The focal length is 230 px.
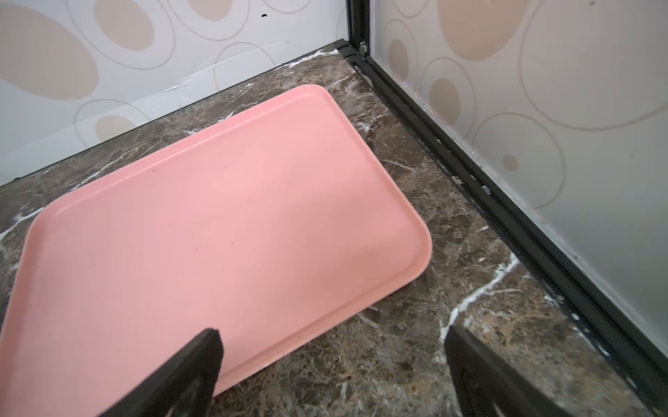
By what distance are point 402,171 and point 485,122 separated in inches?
4.57

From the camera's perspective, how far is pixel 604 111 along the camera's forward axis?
0.166 m

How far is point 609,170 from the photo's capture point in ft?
0.580

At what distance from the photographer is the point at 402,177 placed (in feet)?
0.787

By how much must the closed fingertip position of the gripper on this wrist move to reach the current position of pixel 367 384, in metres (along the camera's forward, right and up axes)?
(0.071, 0.025, -0.069)

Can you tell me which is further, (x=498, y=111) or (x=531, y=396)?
(x=498, y=111)

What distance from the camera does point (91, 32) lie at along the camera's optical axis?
0.295m

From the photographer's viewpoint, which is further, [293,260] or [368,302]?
[293,260]

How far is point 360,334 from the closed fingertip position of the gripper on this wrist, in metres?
0.099

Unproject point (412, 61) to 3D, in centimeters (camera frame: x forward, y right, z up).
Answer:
(33.8, 11.4, 19.6)

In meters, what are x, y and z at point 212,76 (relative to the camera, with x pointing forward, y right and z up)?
(0.380, -0.198, 0.198)

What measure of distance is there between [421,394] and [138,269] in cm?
27.3

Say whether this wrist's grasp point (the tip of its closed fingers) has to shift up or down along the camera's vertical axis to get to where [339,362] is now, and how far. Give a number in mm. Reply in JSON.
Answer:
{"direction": "down", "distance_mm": 59}

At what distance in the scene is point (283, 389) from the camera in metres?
0.172

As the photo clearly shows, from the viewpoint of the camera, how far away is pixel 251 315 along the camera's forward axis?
0.197 metres

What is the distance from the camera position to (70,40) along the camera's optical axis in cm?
29.2

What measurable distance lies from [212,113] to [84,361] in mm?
290

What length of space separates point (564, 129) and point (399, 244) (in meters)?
0.162

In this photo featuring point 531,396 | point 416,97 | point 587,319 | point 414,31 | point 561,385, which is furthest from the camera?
point 416,97

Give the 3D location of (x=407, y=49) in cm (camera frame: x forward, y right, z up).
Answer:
(33.5, 10.6, 21.1)

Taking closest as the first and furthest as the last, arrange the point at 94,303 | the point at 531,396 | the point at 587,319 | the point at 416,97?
the point at 531,396 < the point at 587,319 < the point at 94,303 < the point at 416,97

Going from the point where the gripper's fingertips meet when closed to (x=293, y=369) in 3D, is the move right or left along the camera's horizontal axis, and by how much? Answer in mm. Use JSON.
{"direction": "left", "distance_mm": 29}

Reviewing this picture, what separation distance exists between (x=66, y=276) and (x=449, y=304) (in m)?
0.371

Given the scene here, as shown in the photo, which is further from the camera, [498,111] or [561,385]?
[498,111]

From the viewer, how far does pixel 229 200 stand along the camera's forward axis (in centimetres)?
25.6

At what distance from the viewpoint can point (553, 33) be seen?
0.574 ft

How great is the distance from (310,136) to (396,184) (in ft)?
0.381
